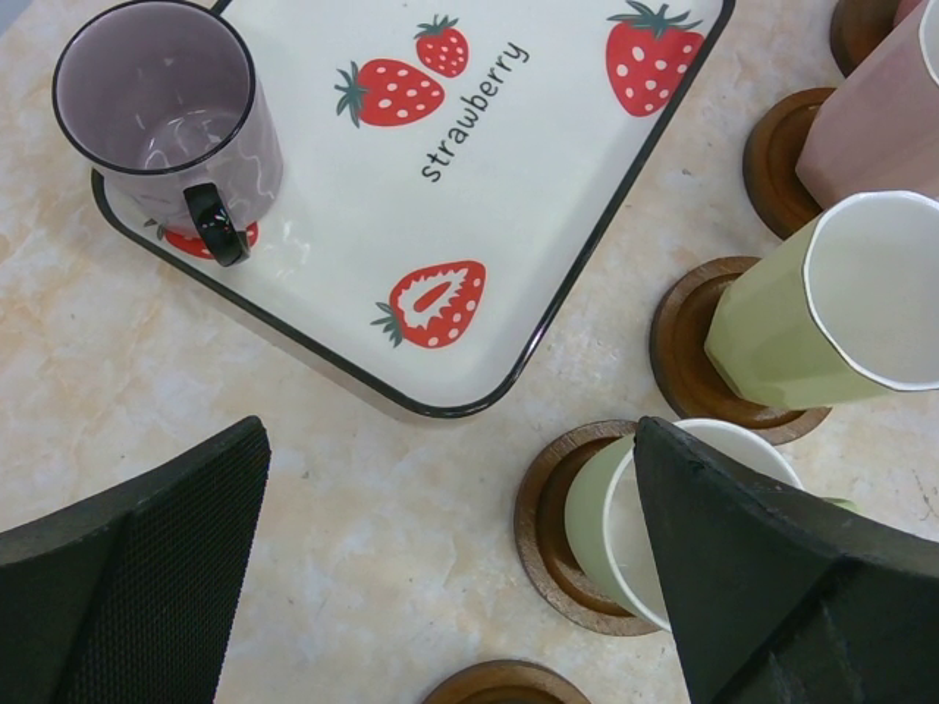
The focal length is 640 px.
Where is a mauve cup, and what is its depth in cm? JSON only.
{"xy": [157, 91], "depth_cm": 33.0}
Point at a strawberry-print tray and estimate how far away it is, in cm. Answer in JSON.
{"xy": [473, 113], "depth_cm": 38.4}
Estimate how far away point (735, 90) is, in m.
0.401
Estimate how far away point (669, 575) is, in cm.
12.6
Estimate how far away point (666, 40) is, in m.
0.401
